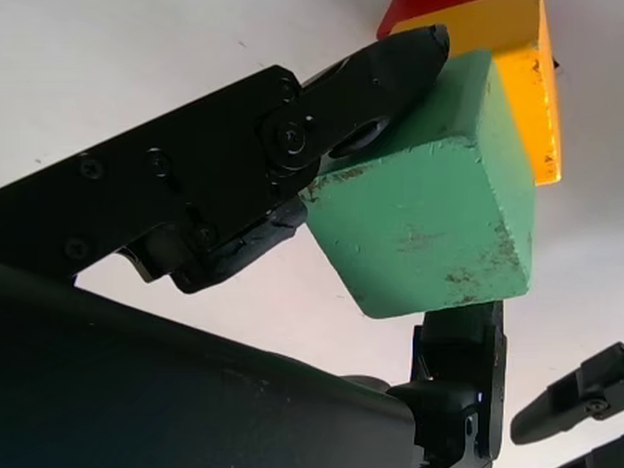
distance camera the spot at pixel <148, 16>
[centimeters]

29.2 cm

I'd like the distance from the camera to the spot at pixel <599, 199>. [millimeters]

276 mm

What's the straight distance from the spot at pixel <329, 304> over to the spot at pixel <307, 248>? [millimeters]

52 mm

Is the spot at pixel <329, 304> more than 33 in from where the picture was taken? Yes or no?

no

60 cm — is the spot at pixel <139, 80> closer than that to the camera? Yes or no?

yes

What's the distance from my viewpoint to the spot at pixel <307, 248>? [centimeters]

36.8 cm

